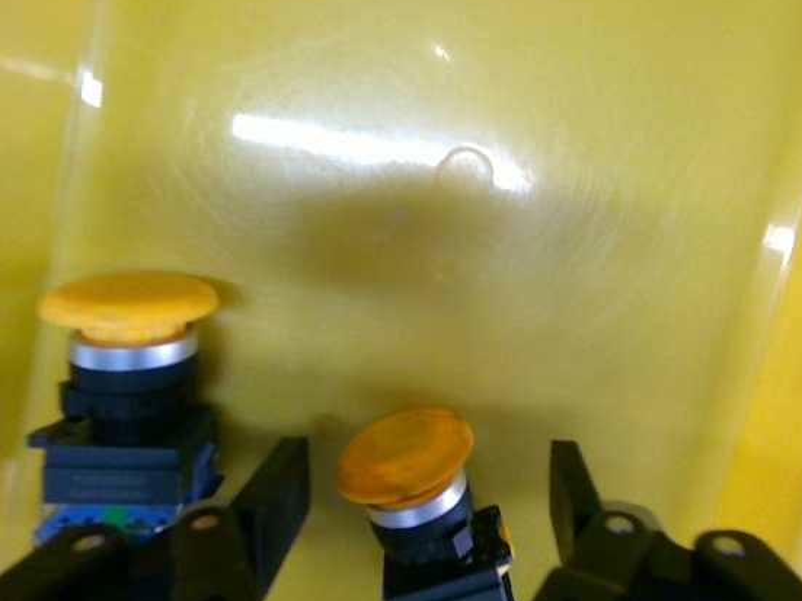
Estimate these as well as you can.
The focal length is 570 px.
is the orange-capped button at (405,459) over 10 cm wide
A. Yes
B. No
Answer:
B
Straight-line distance, the orange-capped button at (405,459) to the yellow tray at (550,175)?
A. 4.5 cm
B. 9.3 cm
Answer:
B
How far into the scene is the yellow tray, counting from the camera?
A. 10.2 cm
B. 17.2 cm
Answer:
B
Give the depth of the orange-capped button at (405,459) relative to the camera.
A. 7.0 cm
B. 15.4 cm
C. 10.4 cm
Answer:
B
